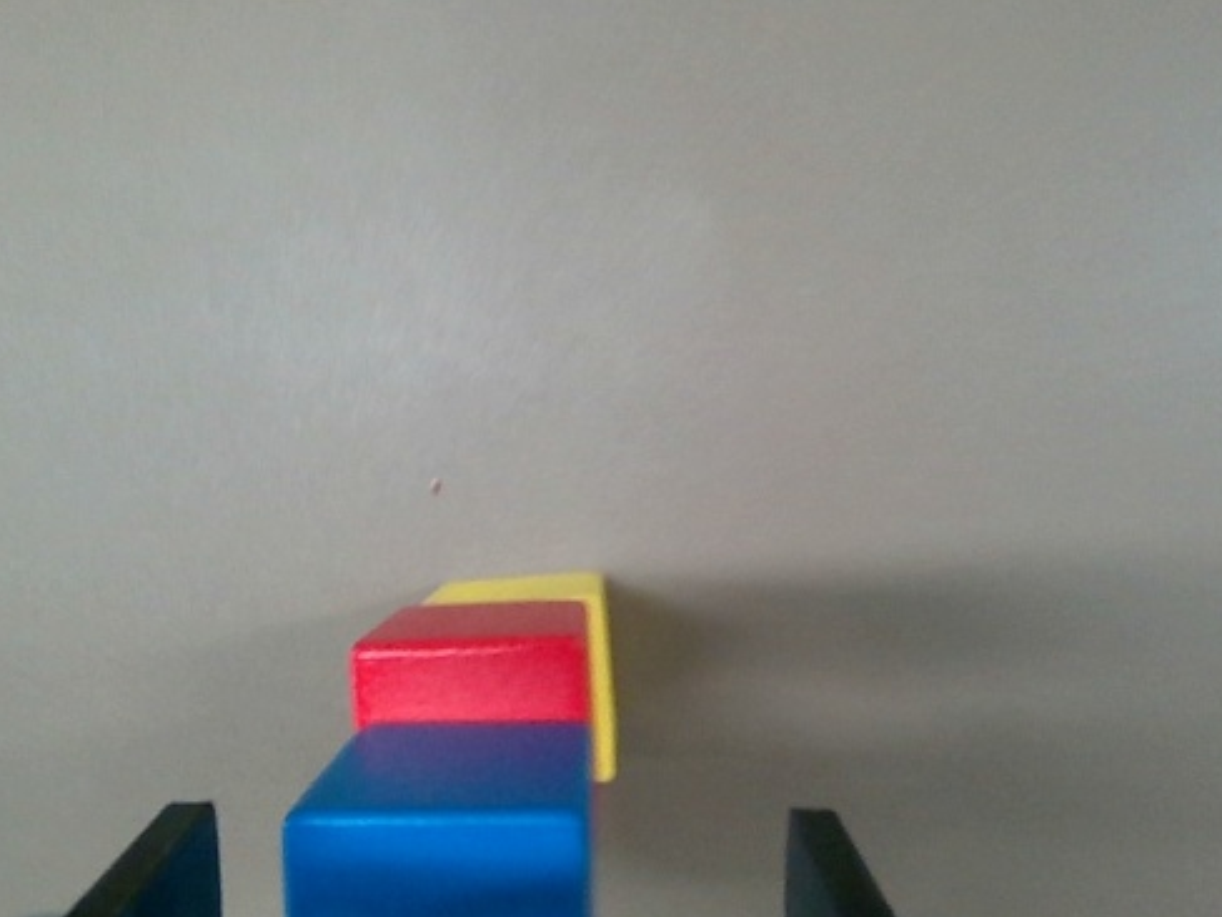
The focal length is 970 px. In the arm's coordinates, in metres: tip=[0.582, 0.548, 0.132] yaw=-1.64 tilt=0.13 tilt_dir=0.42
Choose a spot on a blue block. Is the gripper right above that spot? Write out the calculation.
Blue block: at (434, 848)
Going straight down, the gripper lands at: (513, 835)
Error right in the picture ~ -0.011 m
Error up in the picture ~ 0.002 m
Picture right, in the arm's axes = (cos(yaw), sin(yaw)) = (cos(-1.64), sin(-1.64)) = (-0.069, -0.998)
Picture up, in the arm's axes = (-sin(yaw), cos(yaw)) = (0.998, -0.069)
Move = error right * picture right + error up * picture up = -0.011 * (-0.069, -0.998) + 0.002 * (0.998, -0.069) = (0.003, 0.011) m
New position = tip + move = (0.582, 0.548) + (0.003, 0.011) = (0.585, 0.559) m
Length of the move = sqrt(0.003**2 + 0.011**2) = 0.011 m
Lined up (within 0.02 m)? 0.011 < 0.02, so yes
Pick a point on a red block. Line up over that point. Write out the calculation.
Red block: at (439, 660)
Going straight down, the gripper lands at: (513, 835)
Error right in the picture ~ -0.021 m
Error up in the picture ~ 0.023 m
Picture right, in the arm's axes = (cos(yaw), sin(yaw)) = (cos(-1.64), sin(-1.64)) = (-0.069, -0.998)
Picture up, in the arm's axes = (-sin(yaw), cos(yaw)) = (0.998, -0.069)
Move = error right * picture right + error up * picture up = -0.021 * (-0.069, -0.998) + 0.023 * (0.998, -0.069) = (0.024, 0.019) m
New position = tip + move = (0.582, 0.548) + (0.024, 0.019) = (0.606, 0.567) m
Length of the move = sqrt(0.024**2 + 0.019**2) = 0.031 m
Lined up before the move (within 0.02 m)? 0.031 >= 0.02, so no
